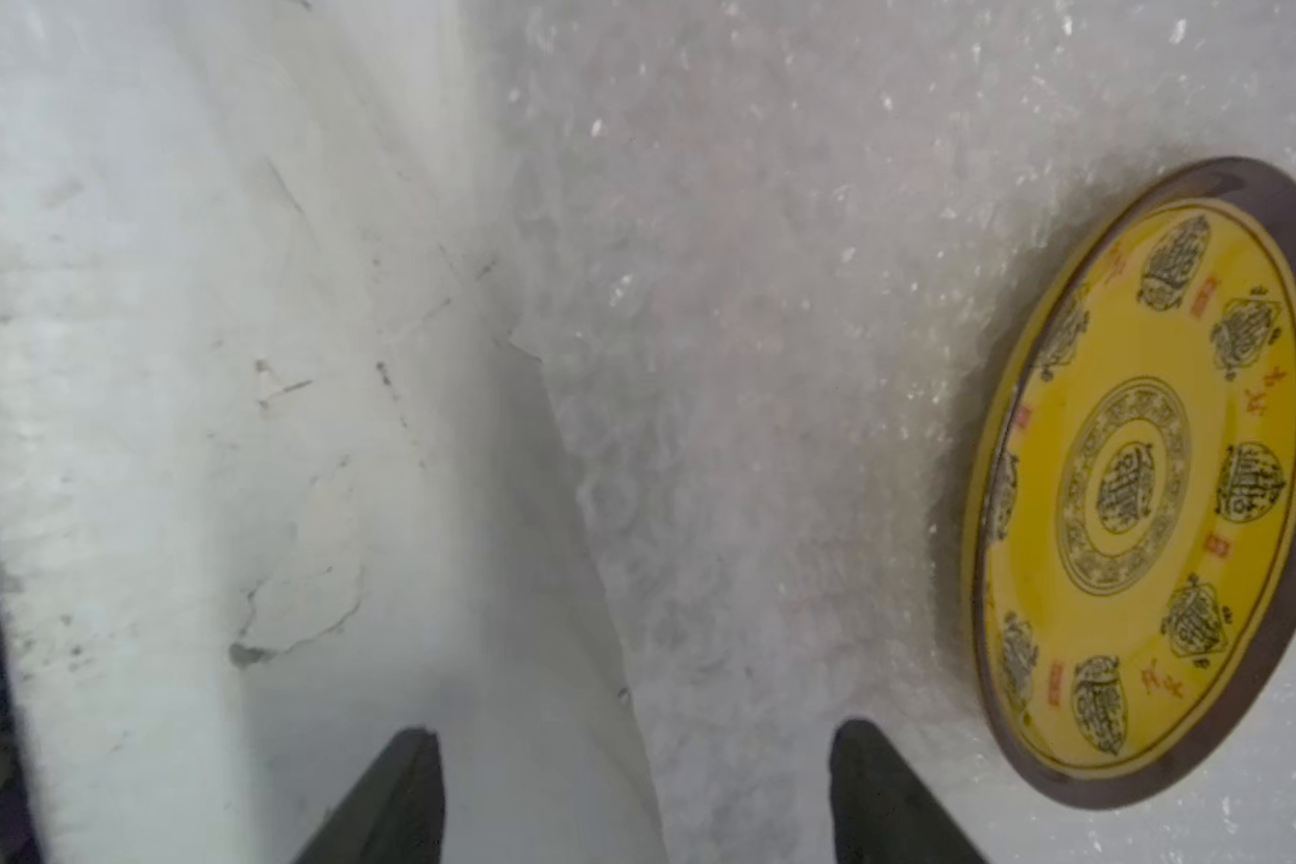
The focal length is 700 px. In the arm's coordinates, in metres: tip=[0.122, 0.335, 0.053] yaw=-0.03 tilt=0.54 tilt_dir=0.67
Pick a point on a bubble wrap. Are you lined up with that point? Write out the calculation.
Bubble wrap: at (873, 7)
Spot straight below the gripper: (545, 640)
Offset right in the image ≈ 0.065 m
Offset up in the image ≈ 0.112 m
Image right, in the arm's axes = (cos(yaw), sin(yaw)) = (cos(-0.03), sin(-0.03)) = (1.000, -0.030)
Image up, in the arm's axes = (-sin(yaw), cos(yaw)) = (0.030, 1.000)
Move = offset right × image right + offset up × image up = 0.065 × (1.000, -0.030) + 0.112 × (0.030, 1.000) = (0.068, 0.110) m
Target = tip + move = (0.122, 0.335) + (0.068, 0.110) = (0.190, 0.445) m
Distance to move = √(0.068² + 0.110²) = 0.129 m
Lined up (within 0.02 m)? 0.129 ≥ 0.02, so no
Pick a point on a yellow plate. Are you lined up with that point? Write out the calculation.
Yellow plate: at (1165, 442)
Spot straight below the gripper: (545, 640)
Offset right in the image ≈ 0.178 m
Offset up in the image ≈ 0.021 m
Image right, in the arm's axes = (cos(yaw), sin(yaw)) = (cos(-0.03), sin(-0.03)) = (1.000, -0.030)
Image up, in the arm's axes = (-sin(yaw), cos(yaw)) = (0.030, 1.000)
Move = offset right × image right + offset up × image up = 0.178 × (1.000, -0.030) + 0.021 × (0.030, 1.000) = (0.179, 0.016) m
Target = tip + move = (0.122, 0.335) + (0.179, 0.016) = (0.301, 0.351) m
Distance to move = √(0.179² + 0.016²) = 0.180 m
Lined up (within 0.02 m)? 0.180 ≥ 0.02, so no
